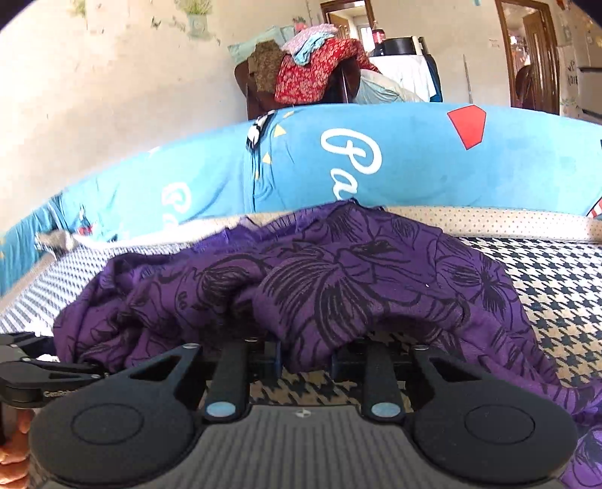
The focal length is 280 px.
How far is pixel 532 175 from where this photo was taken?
283 mm

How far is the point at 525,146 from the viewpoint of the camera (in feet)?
0.905

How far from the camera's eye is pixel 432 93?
1.261 meters

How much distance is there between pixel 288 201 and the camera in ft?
1.362

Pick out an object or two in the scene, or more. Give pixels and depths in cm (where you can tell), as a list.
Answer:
- purple cloth [339, 286]
- dark chair [260, 94]: 123.0 cm

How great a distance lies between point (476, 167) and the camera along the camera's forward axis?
312 millimetres

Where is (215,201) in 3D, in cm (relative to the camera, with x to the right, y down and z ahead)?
(-14.7, -10.1, 45.2)

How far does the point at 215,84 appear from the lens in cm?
123.7

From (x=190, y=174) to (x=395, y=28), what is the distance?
3968 mm

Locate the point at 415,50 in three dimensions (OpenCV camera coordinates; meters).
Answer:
(0.654, -1.217, 1.179)

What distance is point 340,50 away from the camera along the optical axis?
0.889m

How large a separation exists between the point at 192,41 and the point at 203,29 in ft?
0.448

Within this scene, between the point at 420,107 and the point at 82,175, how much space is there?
107.3cm

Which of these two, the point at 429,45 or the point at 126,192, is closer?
the point at 126,192

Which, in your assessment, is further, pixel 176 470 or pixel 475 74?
pixel 475 74

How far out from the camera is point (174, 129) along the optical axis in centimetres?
109.0

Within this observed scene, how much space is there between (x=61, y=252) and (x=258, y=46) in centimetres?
123.8

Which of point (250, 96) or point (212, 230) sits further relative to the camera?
point (250, 96)
